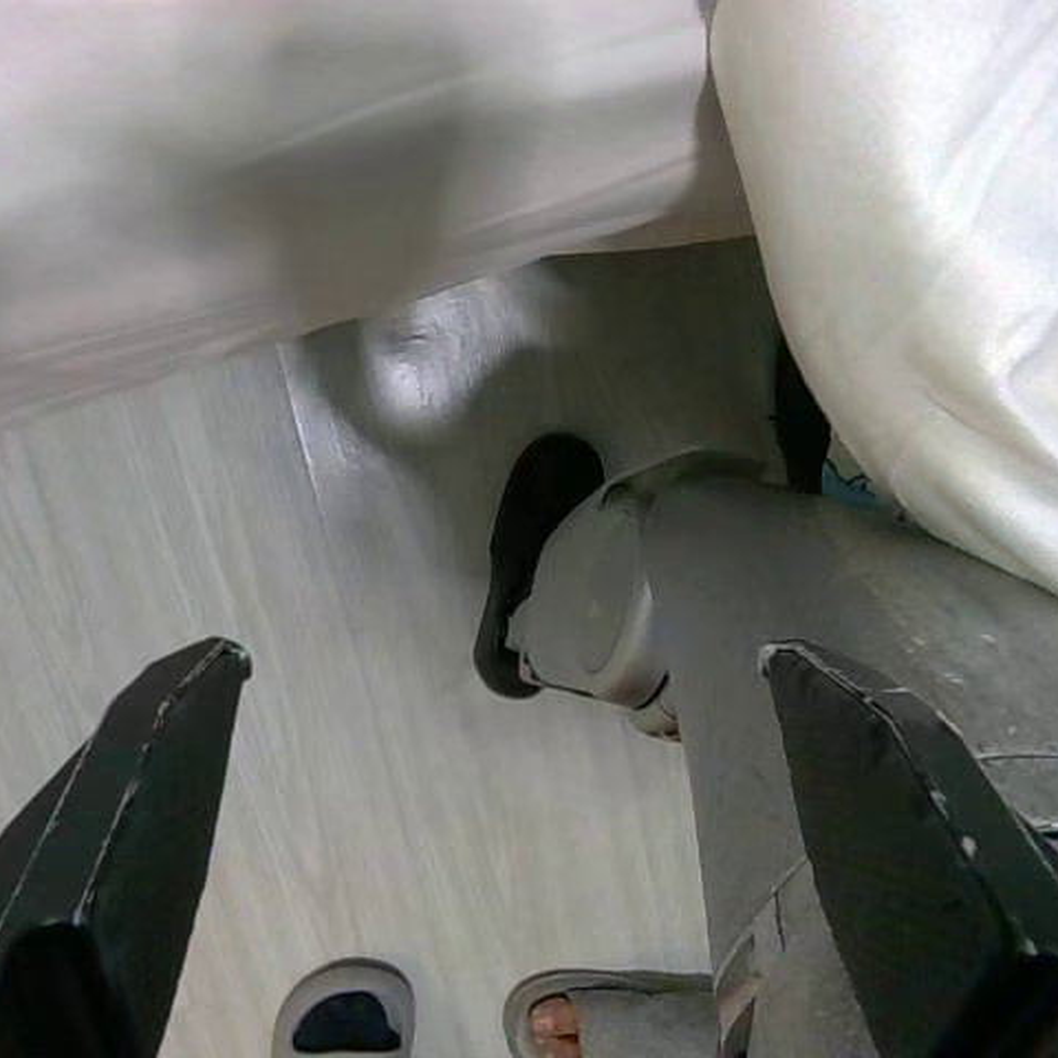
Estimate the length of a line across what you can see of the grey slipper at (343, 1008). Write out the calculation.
Physical size ≈ 10.5 cm
Endpoints: (281, 1008), (413, 1008)
Size in pixels = 413 - 281 = 132 px
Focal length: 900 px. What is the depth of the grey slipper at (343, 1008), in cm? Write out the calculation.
Depth = focal length · physical size / size in pixels = 900 · 10.5 / 132 = 71.6 cm
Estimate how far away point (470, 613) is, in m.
0.65
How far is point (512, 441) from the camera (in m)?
0.62
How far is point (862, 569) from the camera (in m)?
0.18
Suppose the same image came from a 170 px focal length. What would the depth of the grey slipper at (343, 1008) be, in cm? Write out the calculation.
Depth = focal length · physical size / size in pixels = 170 · 10.5 / 132 = 13.5 cm
